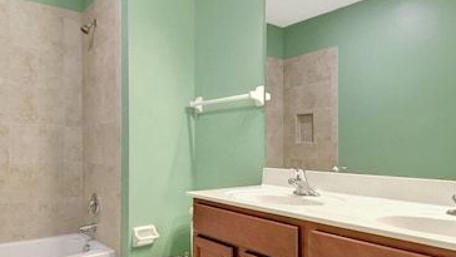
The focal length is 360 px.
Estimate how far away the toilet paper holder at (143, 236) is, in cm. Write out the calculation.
Opposite edges: (132, 235), (159, 235)
Real size ~ 16.9 cm
Size in pixels = 159 - 132 = 27 px
Depth = focal length * real size / size in pixels = 360 * 16.9 / 27 = 225.3 cm
